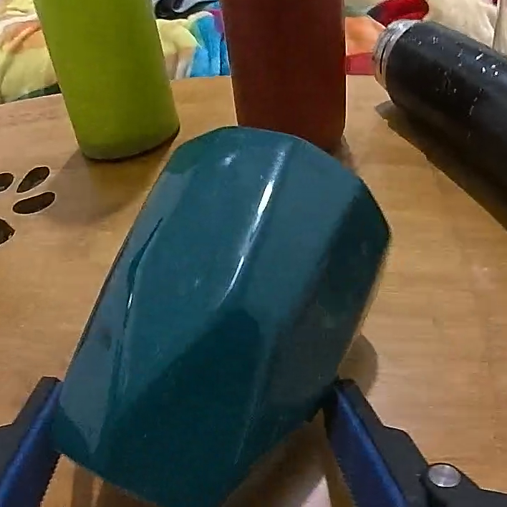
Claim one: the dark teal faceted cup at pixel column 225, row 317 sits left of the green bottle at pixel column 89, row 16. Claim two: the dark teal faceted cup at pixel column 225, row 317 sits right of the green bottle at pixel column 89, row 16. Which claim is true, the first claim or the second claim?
The second claim
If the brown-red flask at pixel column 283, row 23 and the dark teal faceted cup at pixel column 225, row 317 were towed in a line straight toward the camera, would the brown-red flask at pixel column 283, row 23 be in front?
No
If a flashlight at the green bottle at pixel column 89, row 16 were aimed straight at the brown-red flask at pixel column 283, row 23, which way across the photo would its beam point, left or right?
Right
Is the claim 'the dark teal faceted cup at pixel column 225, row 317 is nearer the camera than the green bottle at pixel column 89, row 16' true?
Yes
